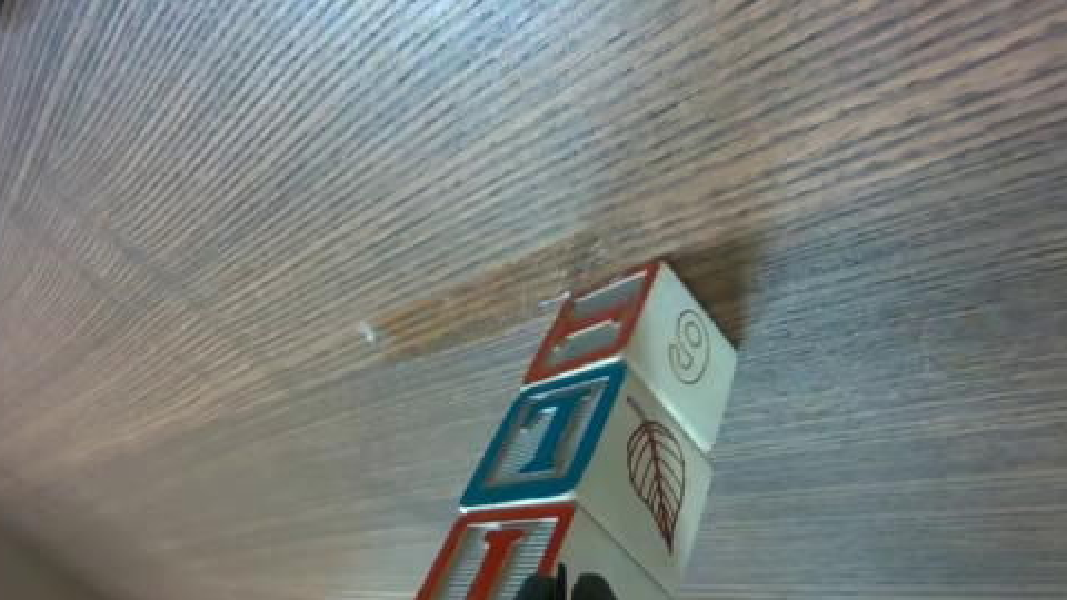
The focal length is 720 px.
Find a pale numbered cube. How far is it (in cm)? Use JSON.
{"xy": [590, 445], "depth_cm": 11.9}
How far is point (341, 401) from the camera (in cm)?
24.6
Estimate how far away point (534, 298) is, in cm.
17.5
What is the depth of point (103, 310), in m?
0.262
